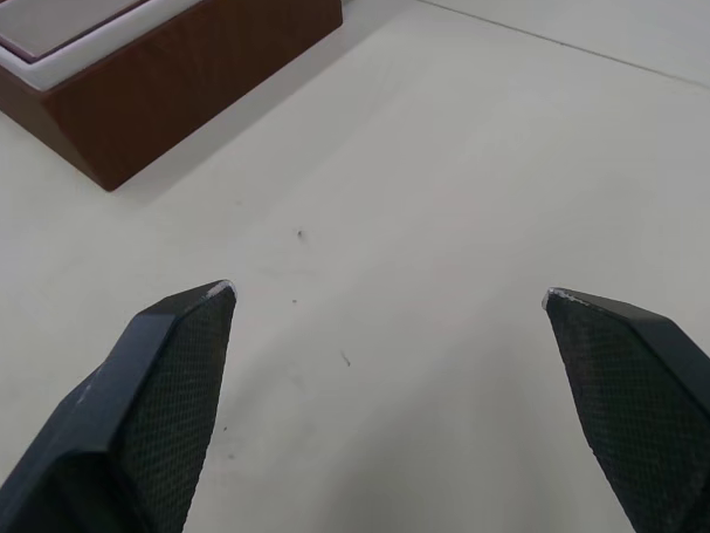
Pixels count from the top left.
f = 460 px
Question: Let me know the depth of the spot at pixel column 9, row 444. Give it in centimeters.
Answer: About 13.9 cm

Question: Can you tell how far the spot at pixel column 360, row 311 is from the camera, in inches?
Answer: About 6.1 in

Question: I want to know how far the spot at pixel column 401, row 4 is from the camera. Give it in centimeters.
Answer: About 27.4 cm

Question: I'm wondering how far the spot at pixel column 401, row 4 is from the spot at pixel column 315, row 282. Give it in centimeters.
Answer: About 20.3 cm

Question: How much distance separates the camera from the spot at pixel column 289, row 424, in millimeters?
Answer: About 134 mm

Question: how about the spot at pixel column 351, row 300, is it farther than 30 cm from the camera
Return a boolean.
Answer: False

